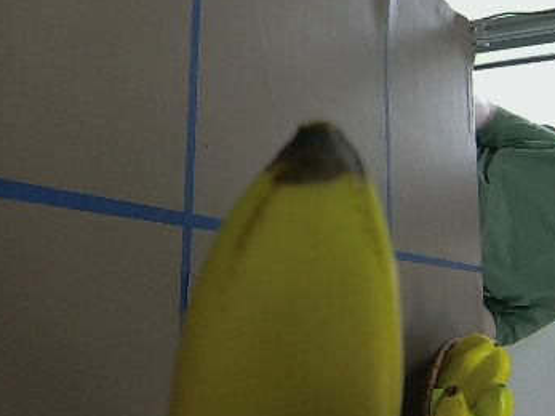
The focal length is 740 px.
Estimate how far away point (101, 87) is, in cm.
46.3
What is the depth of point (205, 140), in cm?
55.5
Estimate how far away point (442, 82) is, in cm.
108.5
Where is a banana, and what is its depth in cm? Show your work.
Location: (288, 368)
Opposite edges: (188, 308), (400, 327)
Span in the image = √((400 - 188)² + (327 - 308)²) = 213 px
Physical span ≈ 3.3 cm
Distance from the camera = focal length × physical span / span in the image = 740 × 3.3 / 213 = 11.5 cm
